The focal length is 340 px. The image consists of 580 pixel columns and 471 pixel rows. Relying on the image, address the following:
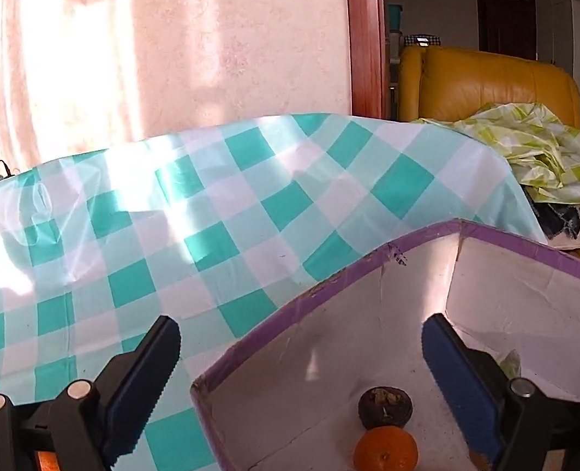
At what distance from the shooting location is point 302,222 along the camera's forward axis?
16.13 inches

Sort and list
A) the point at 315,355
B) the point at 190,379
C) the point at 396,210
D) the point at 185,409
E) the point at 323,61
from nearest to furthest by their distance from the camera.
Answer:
the point at 315,355, the point at 185,409, the point at 190,379, the point at 396,210, the point at 323,61

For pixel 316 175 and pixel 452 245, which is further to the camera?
pixel 316 175

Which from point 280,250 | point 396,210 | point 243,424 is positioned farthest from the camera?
point 280,250

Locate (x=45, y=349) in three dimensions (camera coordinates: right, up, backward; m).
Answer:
(-0.279, -0.130, -0.291)

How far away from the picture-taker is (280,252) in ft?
1.340

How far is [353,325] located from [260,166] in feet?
1.004

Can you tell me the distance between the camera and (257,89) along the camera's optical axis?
70.4cm

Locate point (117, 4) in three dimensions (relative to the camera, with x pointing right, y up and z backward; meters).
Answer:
(-0.489, 0.639, -0.682)

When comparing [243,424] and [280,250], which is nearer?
[243,424]

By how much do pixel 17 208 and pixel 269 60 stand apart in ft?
1.866

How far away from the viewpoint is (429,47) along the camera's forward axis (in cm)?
116.1

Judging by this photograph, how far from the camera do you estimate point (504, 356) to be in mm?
250

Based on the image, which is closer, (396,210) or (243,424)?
(243,424)

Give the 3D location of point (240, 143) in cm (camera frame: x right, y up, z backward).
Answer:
(-7.2, 13.3, -47.5)

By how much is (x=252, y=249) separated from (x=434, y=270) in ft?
0.735

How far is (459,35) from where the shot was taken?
3425 millimetres

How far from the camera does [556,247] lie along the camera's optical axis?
712 millimetres

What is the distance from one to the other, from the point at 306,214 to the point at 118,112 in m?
0.762

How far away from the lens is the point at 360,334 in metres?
0.231

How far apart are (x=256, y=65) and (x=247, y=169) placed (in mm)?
351

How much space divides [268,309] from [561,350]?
0.290 m

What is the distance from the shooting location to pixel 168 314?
344 mm
